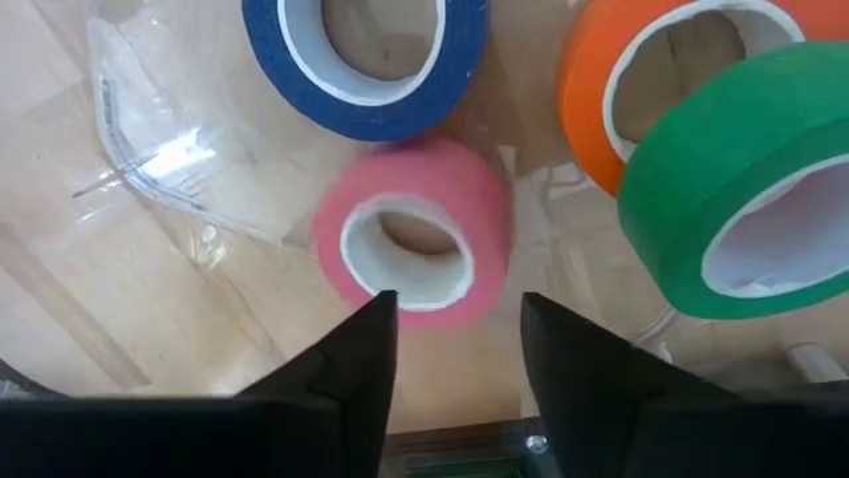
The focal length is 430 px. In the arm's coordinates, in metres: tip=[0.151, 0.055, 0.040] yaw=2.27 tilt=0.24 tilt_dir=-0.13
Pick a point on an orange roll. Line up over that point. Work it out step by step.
Orange roll: pixel (776, 24)
Going straight down, the gripper lands at: (473, 250)
Offset right in the image ≈ 0.060 m
Offset up in the image ≈ 0.066 m
Image right, in the arm's axes = (cos(yaw), sin(yaw)) = (cos(2.27), sin(2.27)) = (-0.644, 0.765)
Image up, in the arm's axes = (-sin(yaw), cos(yaw)) = (-0.765, -0.644)
Move = offset right × image right + offset up × image up = 0.060 × (-0.644, 0.765) + 0.066 × (-0.765, -0.644) = (-0.089, 0.003) m
Goal = tip + move = (0.151, 0.055) + (-0.089, 0.003) = (0.062, 0.058) m
Distance to move = √((-0.089)² + 0.003²) = 0.089 m
Lined up to begin with (within 0.02 m)? 0.089 ≥ 0.02, so no
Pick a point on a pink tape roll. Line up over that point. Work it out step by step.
Pink tape roll: pixel (426, 179)
Going straight down, the gripper lands at: (473, 250)
Offset right in the image ≈ -0.016 m
Offset up in the image ≈ 0.021 m
Image right, in the arm's axes = (cos(yaw), sin(yaw)) = (cos(2.27), sin(2.27)) = (-0.644, 0.765)
Image up, in the arm's axes = (-sin(yaw), cos(yaw)) = (-0.765, -0.644)
Move = offset right × image right + offset up × image up = -0.016 × (-0.644, 0.765) + 0.021 × (-0.765, -0.644) = (-0.006, -0.026) m
Goal = tip + move = (0.151, 0.055) + (-0.006, -0.026) = (0.145, 0.029) m
Distance to move = √((-0.006)² + (-0.026)²) = 0.027 m
Lined up to begin with (within 0.02 m)? 0.027 ≥ 0.02, so no
